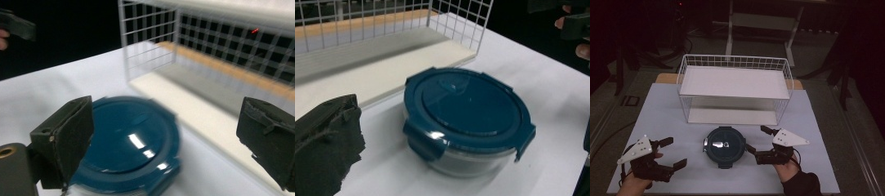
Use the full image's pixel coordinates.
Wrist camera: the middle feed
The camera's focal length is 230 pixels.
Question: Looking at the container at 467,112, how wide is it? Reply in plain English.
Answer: Measured across, the container at 467,112 comes to 0.139 m.

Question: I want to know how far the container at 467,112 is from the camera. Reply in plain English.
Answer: Along the camera's viewing axis, the container at 467,112 is 0.248 m out.

